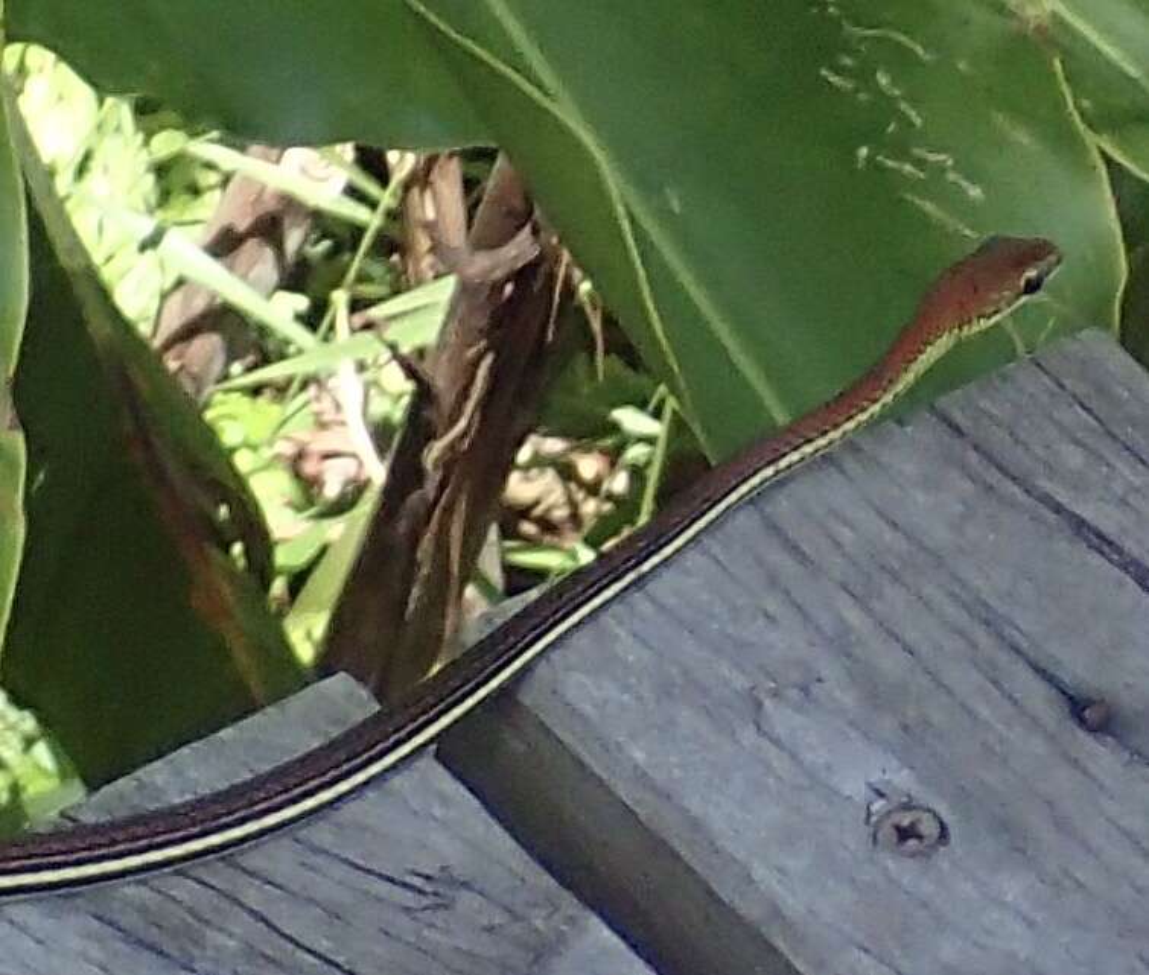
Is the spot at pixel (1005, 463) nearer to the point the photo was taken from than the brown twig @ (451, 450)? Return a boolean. True
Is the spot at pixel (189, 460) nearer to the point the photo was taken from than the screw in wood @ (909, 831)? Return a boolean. False
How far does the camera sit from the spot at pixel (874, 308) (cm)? 43.7 cm.
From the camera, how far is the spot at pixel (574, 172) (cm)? 41.5 cm.
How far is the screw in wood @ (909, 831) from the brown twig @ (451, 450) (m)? 0.232 m.
